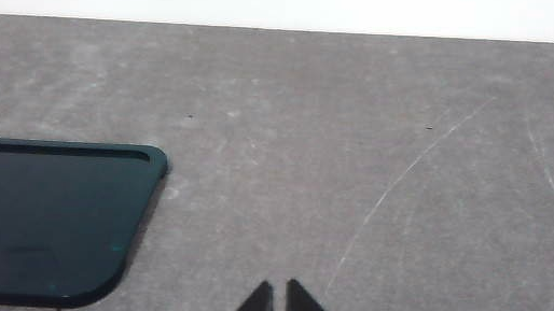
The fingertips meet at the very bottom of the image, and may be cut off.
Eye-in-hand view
<question>Project the fingertip-to-dark tray near (21,220) vector onto the approach axis: how long is it? (in inches)</question>
<answer>around 7.1 inches</answer>
<question>I'm aiming for the dark tray near (21,220): left or right from here?</question>
<answer>left</answer>
